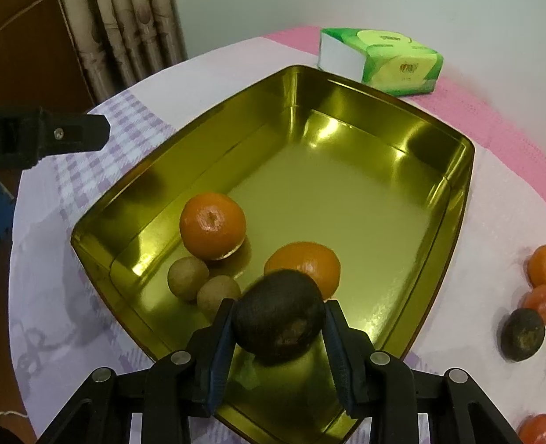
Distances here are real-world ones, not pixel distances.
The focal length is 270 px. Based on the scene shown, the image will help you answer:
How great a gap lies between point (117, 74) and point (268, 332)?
1121mm

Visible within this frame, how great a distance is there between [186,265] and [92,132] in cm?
8.7

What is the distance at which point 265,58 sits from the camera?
13.51 inches

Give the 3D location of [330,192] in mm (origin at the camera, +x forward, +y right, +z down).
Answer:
(195, 42, -22)

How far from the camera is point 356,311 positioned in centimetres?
14.7

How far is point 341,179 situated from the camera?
7.94 inches

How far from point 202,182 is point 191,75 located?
0.218 m

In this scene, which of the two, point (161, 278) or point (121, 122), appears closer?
point (161, 278)

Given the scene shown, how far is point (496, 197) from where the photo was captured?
19.2 centimetres

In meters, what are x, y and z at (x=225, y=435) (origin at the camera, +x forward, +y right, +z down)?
(0.109, -0.026, 0.112)

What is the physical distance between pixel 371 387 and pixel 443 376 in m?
0.025

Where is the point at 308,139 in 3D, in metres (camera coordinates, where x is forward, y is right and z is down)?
(0.228, 0.031, -0.072)

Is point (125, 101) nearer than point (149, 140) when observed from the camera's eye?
No

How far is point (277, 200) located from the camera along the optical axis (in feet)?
0.633

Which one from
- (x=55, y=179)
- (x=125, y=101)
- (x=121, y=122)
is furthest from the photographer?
(x=125, y=101)

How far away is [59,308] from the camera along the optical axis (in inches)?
5.92

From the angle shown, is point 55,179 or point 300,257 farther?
point 55,179

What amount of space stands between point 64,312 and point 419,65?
16.76 inches

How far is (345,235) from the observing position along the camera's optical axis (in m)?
0.175

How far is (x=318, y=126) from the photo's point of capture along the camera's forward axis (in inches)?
9.35

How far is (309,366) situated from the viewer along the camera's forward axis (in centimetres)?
13.0

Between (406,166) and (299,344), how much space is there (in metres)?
0.179

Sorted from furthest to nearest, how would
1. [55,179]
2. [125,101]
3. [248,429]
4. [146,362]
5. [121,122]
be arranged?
1. [125,101]
2. [121,122]
3. [55,179]
4. [146,362]
5. [248,429]
